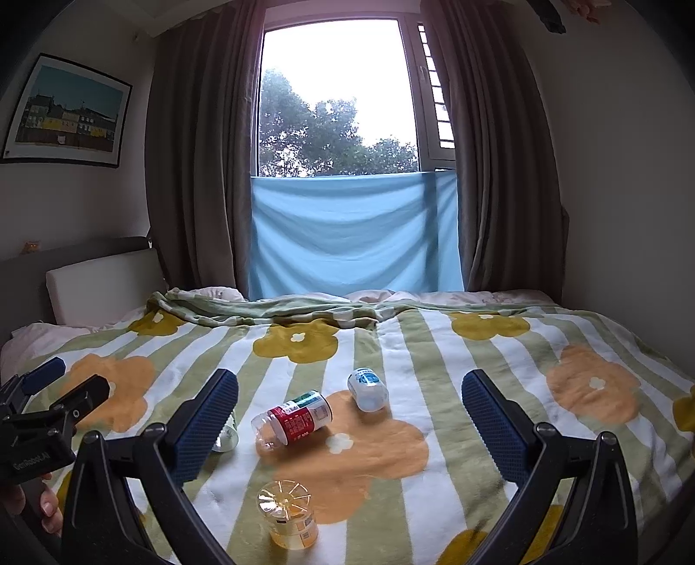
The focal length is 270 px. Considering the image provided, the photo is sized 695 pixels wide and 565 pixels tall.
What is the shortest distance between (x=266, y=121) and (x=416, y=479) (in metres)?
1.515

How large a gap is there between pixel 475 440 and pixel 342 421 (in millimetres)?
225

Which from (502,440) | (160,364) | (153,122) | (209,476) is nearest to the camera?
(502,440)

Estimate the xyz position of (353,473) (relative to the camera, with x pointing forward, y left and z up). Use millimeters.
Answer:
(307, -8, -243)

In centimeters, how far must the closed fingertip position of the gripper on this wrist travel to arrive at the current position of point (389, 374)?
44.7

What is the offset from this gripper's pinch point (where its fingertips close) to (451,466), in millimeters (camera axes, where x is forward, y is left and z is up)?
(162, -142, -198)

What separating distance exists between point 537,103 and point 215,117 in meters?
1.551

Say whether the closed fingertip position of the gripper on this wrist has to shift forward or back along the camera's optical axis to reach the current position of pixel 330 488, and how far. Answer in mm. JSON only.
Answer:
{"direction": "forward", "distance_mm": 154}

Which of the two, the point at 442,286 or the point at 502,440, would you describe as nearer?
the point at 502,440

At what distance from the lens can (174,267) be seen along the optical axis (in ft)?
3.551

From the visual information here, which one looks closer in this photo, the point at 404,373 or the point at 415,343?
the point at 404,373

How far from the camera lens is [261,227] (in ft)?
4.025

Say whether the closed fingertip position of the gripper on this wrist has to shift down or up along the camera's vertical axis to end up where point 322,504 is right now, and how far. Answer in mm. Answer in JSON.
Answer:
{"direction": "down", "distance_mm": 224}

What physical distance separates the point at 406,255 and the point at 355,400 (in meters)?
0.944

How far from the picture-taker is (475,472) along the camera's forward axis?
0.268 metres

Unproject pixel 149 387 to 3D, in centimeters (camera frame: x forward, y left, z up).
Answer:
(46.5, 45.9, -21.2)

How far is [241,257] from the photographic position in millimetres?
1145

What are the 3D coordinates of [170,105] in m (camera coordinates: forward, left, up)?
(0.868, 0.908, 0.973)

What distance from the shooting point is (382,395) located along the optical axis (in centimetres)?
44.1

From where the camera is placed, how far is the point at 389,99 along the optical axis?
1110 millimetres

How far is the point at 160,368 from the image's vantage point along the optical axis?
20.61 inches

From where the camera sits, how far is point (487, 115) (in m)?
0.873

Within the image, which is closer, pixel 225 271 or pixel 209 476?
pixel 209 476

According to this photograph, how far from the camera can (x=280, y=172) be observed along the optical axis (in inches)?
47.38

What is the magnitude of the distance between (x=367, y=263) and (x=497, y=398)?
120.3cm

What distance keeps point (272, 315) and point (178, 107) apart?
119.0 cm

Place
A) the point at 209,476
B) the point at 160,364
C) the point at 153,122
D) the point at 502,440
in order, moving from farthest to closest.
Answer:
the point at 153,122 > the point at 160,364 > the point at 209,476 > the point at 502,440
